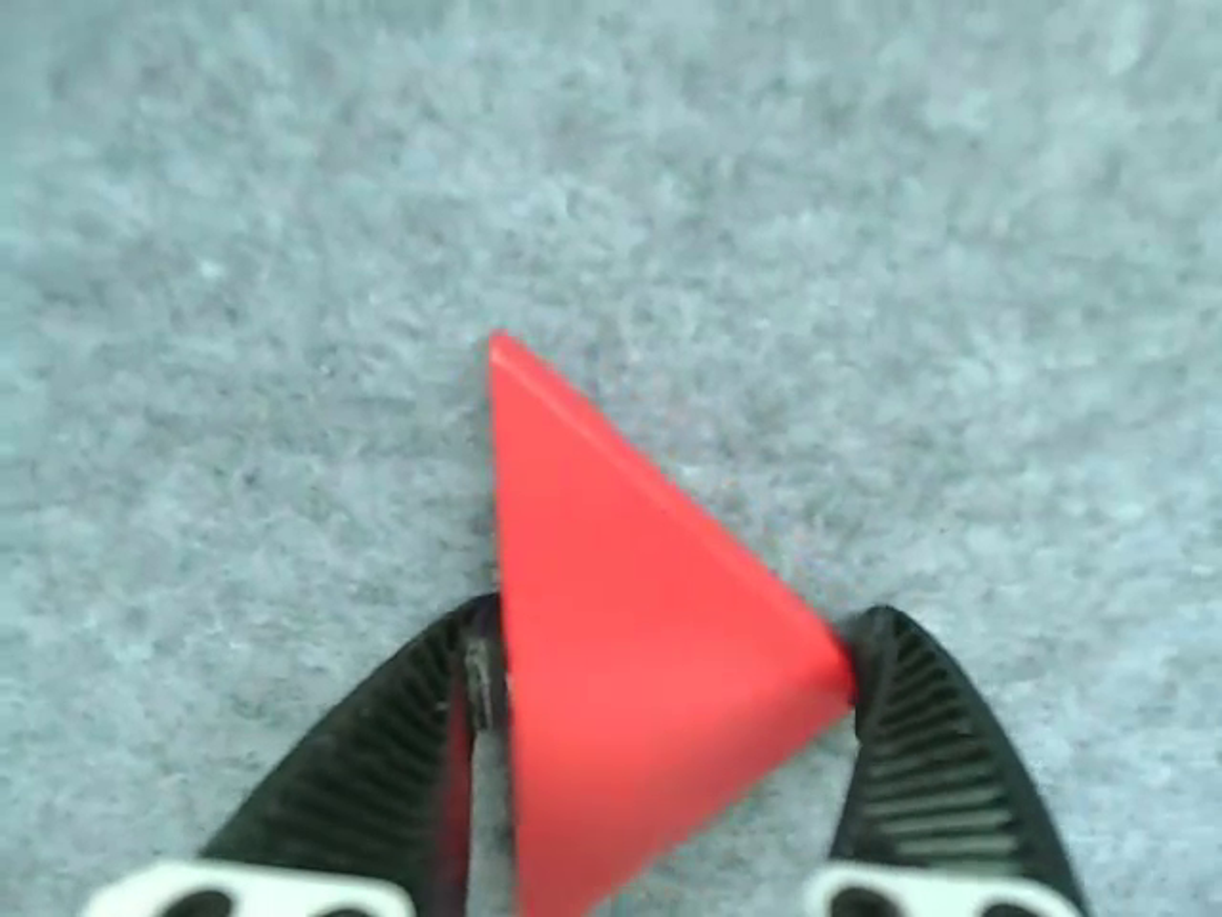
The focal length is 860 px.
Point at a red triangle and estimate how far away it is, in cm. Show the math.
Location: (673, 673)
Edge pixels: (505, 627), (808, 611)
Size in pixels = √((808 - 505)² + (627 - 611)²) = 303 px
Actual size ≈ 3.8 cm
Distance from the camera = focal length × actual size / size in pixels = 860 × 3.8 / 303 = 10.8 cm
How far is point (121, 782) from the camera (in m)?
0.130
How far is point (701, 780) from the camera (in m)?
0.114
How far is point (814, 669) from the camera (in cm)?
10.9
